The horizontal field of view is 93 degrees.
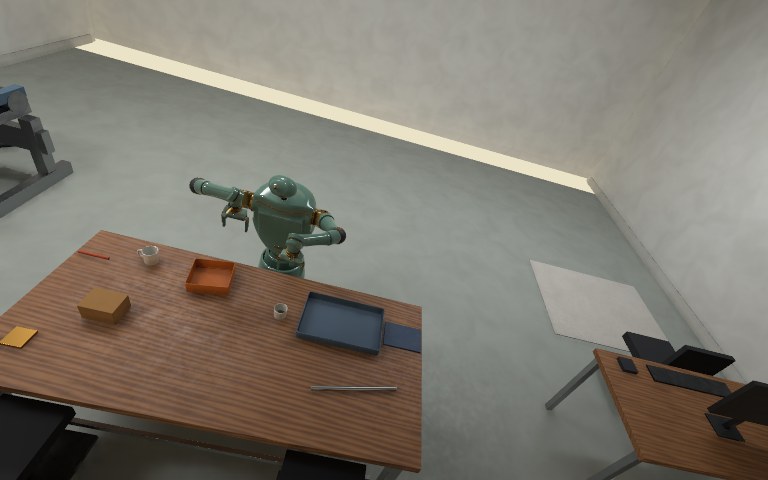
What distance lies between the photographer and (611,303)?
417.7cm

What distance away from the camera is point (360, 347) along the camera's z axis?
1.962 meters

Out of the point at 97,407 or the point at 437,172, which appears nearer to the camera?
the point at 97,407

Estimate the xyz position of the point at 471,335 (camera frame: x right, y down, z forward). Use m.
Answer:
(0.787, 0.859, 3.299)

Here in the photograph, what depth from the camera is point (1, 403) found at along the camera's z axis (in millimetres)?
1634

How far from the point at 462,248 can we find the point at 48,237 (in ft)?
12.667

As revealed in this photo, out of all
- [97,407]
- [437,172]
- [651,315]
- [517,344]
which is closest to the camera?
[97,407]

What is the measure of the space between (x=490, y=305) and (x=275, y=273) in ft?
7.449

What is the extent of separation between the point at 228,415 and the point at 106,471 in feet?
3.229

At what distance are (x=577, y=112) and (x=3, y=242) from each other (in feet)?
24.692

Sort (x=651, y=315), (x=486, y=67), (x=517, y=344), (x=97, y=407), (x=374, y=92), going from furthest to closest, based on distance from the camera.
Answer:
(x=374, y=92) > (x=486, y=67) > (x=651, y=315) > (x=517, y=344) > (x=97, y=407)

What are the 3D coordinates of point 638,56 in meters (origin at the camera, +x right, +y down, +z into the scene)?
(3.987, -2.875, 5.744)

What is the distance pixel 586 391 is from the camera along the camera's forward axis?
3.145 m

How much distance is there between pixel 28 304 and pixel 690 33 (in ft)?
25.822

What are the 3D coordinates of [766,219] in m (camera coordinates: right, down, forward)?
(3.906, -0.209, 3.744)

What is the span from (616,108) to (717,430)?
5.614 m

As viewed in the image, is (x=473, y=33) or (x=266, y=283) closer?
(x=266, y=283)

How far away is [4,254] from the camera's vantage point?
108.17 inches

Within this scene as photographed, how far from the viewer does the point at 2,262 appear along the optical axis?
106.08 inches

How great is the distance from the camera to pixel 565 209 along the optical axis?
5.780 m

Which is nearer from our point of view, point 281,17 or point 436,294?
point 436,294

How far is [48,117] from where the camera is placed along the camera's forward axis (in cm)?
419.4

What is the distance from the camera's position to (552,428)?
2.794 meters
